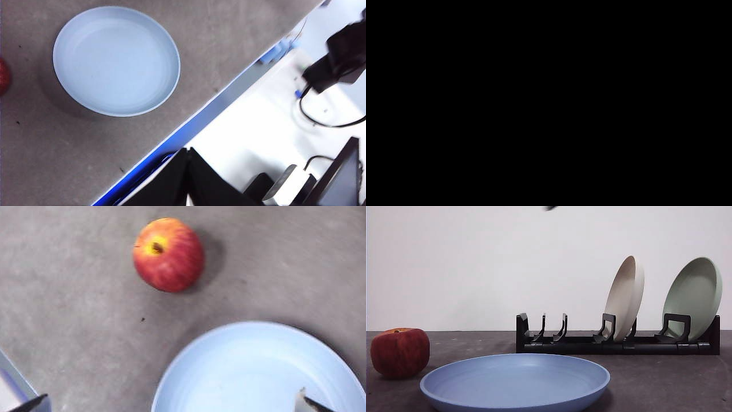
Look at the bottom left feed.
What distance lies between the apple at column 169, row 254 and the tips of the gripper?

around 23.6 centimeters

